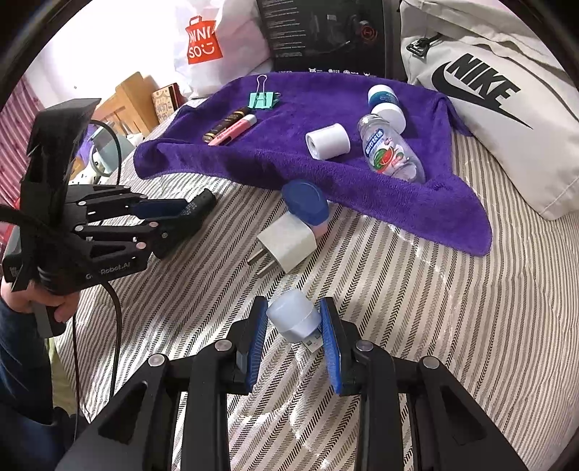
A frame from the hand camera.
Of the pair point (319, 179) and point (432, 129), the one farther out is point (432, 129).
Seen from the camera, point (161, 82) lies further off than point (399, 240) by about 42 cm.
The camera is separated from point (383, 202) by 14 cm.
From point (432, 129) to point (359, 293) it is 19 cm.
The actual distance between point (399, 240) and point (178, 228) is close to 17 cm.
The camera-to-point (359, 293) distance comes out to 13 cm.
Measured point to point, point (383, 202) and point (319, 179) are 5 cm apart.
